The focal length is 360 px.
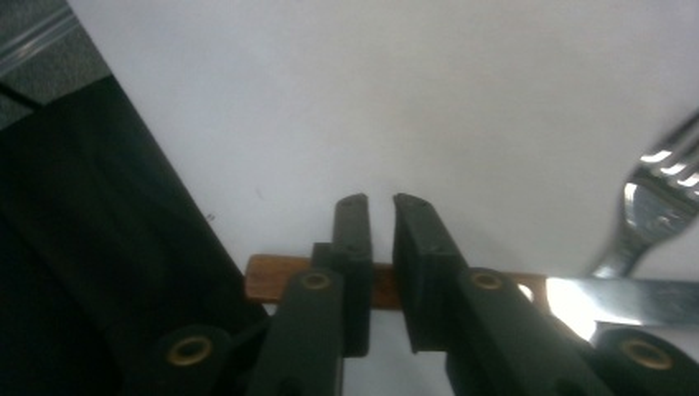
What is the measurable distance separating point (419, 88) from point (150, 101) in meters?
0.117

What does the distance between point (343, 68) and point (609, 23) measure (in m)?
0.112

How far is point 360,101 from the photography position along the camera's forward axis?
0.485 feet

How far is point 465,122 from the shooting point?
0.141m

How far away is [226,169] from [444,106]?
91 mm

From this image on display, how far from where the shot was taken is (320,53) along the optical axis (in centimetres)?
15.6

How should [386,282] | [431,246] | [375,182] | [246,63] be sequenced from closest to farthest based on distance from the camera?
[431,246]
[386,282]
[375,182]
[246,63]

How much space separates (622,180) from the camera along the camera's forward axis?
130 millimetres

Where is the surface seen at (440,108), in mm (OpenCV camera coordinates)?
(37, -36, 144)

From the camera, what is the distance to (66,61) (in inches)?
41.29

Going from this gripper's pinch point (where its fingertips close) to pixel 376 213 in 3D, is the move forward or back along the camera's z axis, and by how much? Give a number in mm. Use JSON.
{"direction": "forward", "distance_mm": 22}

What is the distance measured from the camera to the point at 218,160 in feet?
0.479

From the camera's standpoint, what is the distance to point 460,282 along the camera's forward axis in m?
0.068

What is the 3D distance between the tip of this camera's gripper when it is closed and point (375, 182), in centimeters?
2.8

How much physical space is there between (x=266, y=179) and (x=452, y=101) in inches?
3.18

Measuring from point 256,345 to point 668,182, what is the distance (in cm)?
15.0

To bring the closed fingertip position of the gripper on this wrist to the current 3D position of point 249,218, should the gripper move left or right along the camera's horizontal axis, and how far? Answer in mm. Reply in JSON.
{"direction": "left", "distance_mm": 47}

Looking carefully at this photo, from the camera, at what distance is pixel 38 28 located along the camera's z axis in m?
1.089

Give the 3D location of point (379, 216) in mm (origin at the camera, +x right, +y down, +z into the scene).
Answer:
(12, 7, 134)

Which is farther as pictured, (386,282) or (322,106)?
(322,106)

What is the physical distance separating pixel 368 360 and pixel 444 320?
5.7cm

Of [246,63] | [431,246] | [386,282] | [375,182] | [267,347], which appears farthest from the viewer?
[246,63]

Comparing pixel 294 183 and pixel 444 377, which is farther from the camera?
pixel 294 183

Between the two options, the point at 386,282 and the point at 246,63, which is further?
the point at 246,63

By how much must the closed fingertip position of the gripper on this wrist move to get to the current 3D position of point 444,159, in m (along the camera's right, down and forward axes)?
(0.028, -0.022, 0.025)

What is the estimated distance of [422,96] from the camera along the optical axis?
14.6cm

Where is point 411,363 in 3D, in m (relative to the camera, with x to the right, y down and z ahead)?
(0.021, 0.055, 0.119)
